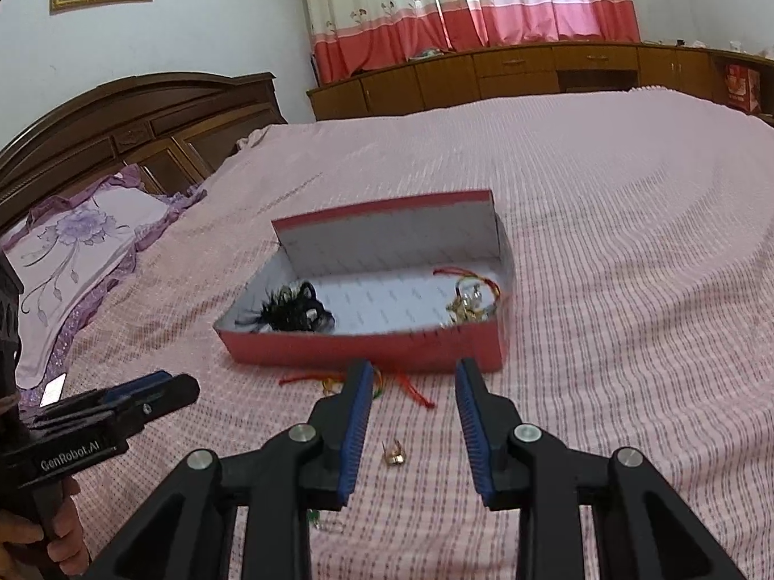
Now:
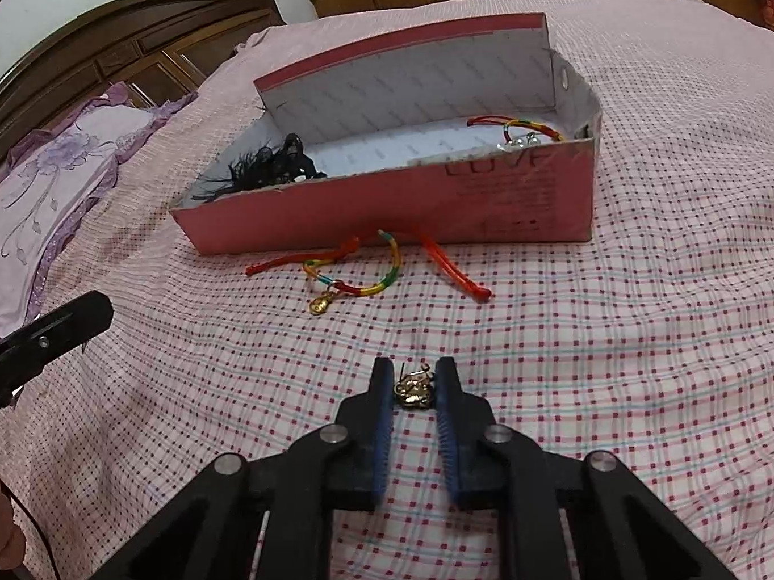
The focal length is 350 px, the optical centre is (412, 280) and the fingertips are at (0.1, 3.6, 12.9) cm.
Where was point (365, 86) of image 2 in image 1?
[358, 237]
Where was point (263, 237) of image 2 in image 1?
[289, 359]
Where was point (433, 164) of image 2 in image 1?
[402, 333]
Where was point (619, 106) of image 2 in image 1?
[548, 253]
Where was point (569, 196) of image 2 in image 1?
[484, 347]
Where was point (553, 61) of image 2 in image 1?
[498, 225]
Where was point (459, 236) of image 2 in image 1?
[419, 368]
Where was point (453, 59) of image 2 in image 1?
[424, 223]
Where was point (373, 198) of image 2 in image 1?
[366, 347]
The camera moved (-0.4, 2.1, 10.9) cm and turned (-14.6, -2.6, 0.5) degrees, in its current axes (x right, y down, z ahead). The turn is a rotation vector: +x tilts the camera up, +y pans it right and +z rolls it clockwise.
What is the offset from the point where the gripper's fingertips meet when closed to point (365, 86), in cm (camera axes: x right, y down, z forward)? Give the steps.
Same point in image 1: (358, 237)
Lens distortion: too large to triangulate
Depth by eye ≈ 26.9 cm
Right of the camera ≈ -4.1 cm
Down from the camera ≈ -16.9 cm
From the fingertips = (right, down, depth) - fingertips = (-4.1, -16.9, 26.9) - (0.1, 3.6, 12.9) = (-4.2, -20.5, 14.0) cm
Would the fingertips close on that exact spot? no
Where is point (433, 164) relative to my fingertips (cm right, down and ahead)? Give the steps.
Same point in image 1: (402, 333)
Lens distortion: too large to triangulate
Depth by eye ≈ 13.5 cm
Right of the camera ≈ 0.9 cm
Down from the camera ≈ -4.7 cm
From the fingertips = (right, down, depth) - fingertips = (0.9, -4.7, 13.5) - (0.1, 3.6, 12.9) = (0.8, -8.3, 0.6) cm
Would the fingertips close on that exact spot? no
